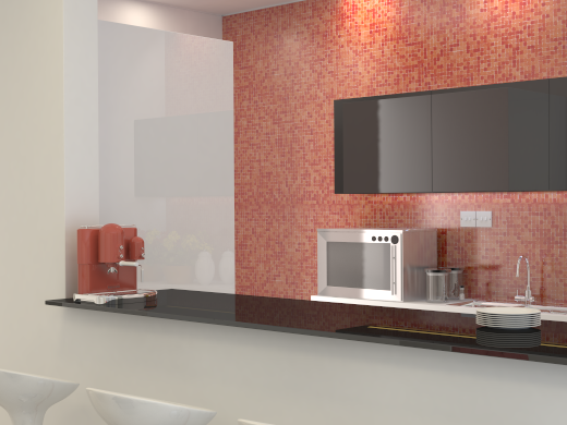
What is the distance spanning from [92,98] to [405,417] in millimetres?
2161

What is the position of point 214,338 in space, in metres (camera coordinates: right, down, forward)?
(-0.26, 0.47, 3.64)

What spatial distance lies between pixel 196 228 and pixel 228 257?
0.94ft

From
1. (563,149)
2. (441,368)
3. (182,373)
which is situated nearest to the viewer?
(441,368)

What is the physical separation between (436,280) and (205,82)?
2.07 metres

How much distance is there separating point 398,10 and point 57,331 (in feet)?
12.1

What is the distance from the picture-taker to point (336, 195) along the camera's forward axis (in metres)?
7.22

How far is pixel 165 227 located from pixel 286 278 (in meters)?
2.74

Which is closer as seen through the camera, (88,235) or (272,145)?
(88,235)

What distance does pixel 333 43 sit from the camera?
722 centimetres

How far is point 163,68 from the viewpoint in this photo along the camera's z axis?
492cm

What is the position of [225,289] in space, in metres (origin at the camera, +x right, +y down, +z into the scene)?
(-0.32, 0.42, 5.25)

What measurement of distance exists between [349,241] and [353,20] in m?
1.70

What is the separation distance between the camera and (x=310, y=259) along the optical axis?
7.40 meters

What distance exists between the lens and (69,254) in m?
4.28

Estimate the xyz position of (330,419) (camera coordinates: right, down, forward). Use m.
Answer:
(0.16, 0.70, 3.26)

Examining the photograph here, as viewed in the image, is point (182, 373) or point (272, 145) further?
point (272, 145)

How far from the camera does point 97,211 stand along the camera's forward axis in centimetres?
440

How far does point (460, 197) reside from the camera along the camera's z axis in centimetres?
651

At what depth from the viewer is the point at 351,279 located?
654cm

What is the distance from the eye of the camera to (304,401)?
3.34 meters

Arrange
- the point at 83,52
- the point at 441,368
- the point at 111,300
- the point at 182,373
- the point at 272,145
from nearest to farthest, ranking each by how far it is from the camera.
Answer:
the point at 441,368, the point at 182,373, the point at 111,300, the point at 83,52, the point at 272,145

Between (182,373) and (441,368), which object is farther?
(182,373)
